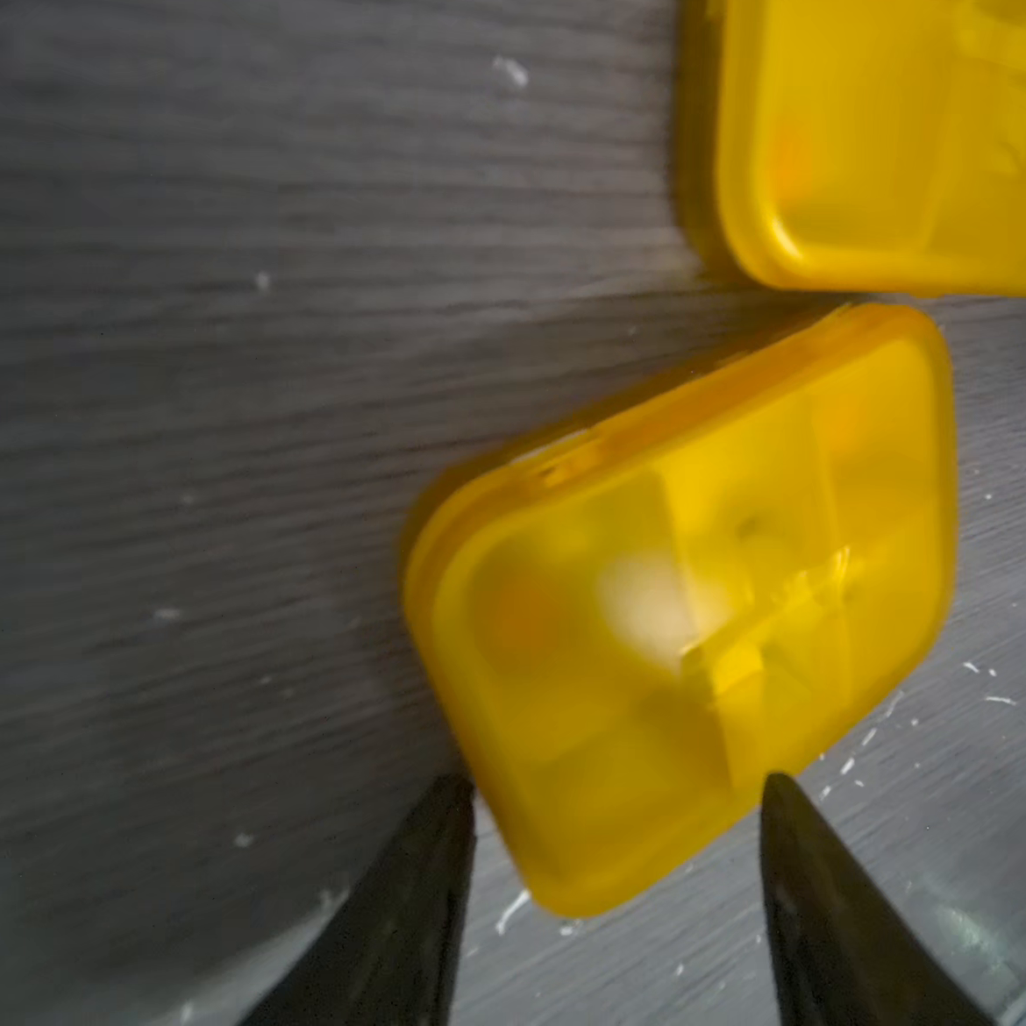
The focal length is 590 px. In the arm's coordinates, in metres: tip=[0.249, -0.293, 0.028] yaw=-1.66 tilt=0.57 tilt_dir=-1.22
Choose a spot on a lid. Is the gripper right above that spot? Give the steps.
Lid: pixel (677, 589)
Going straight down, the gripper lands at: (567, 767)
Offset right in the image ~ 0.004 m
Offset up in the image ~ 0.040 m
Image right, in the arm's axes = (cos(yaw), sin(yaw)) = (cos(-1.66), sin(-1.66)) = (-0.089, -0.996)
Image up, in the arm's axes = (-sin(yaw), cos(yaw)) = (0.996, -0.089)
Move = offset right * image right + offset up * image up = 0.004 * (-0.089, -0.996) + 0.040 * (0.996, -0.089) = (0.039, -0.008) m
Goal = tip + move = (0.249, -0.293) + (0.039, -0.008) = (0.288, -0.301) m
Length of the move = sqrt(0.039**2 + (-0.008)**2) = 0.040 m
Lined up (within 0.02 m)? 0.040 >= 0.02, so no
